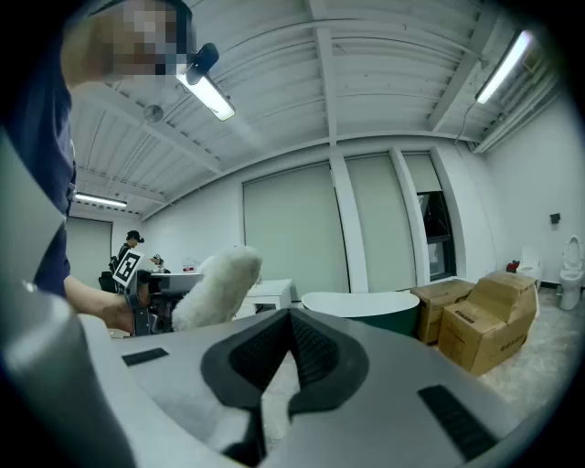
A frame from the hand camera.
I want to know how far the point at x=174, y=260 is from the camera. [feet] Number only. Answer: 8.2
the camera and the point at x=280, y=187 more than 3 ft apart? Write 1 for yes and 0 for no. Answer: 1
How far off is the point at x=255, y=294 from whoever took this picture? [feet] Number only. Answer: 4.8
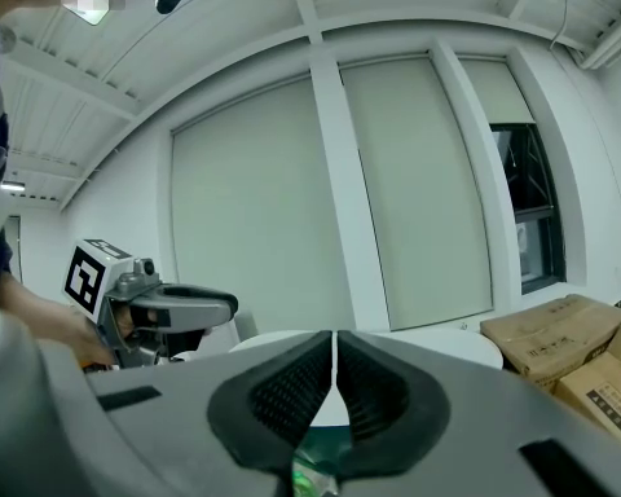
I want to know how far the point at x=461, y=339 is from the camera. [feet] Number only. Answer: 2.8
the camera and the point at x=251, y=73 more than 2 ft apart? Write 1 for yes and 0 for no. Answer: 1
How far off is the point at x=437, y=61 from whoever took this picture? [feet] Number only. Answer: 3.0
